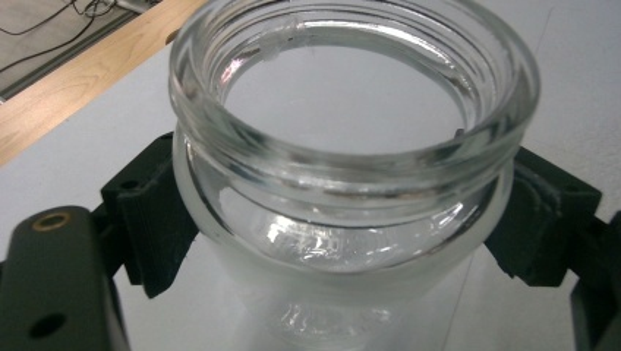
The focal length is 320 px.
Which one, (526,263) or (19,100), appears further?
(19,100)

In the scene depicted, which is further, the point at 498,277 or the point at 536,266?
the point at 498,277

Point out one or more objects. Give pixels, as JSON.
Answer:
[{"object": "jar", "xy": [352, 138]}, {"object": "lid", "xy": [344, 234]}]

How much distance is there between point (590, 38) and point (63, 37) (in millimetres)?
1636

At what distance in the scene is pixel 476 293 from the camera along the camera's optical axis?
0.548 feet

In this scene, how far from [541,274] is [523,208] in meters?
0.016

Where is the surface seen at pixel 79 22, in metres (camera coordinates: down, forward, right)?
(-0.639, 1.313, -0.962)

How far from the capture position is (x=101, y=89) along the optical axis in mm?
298

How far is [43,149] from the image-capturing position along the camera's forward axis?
229mm

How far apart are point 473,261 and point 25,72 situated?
1543 mm

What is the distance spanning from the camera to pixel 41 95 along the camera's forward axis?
29.3cm

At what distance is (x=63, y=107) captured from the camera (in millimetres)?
284

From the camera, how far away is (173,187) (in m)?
0.082

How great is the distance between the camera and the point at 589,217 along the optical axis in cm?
6.9

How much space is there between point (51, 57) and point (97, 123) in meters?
1.317

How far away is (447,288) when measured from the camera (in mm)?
169

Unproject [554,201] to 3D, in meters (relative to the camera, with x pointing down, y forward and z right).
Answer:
(0.006, 0.069, 0.053)

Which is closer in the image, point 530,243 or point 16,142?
point 530,243
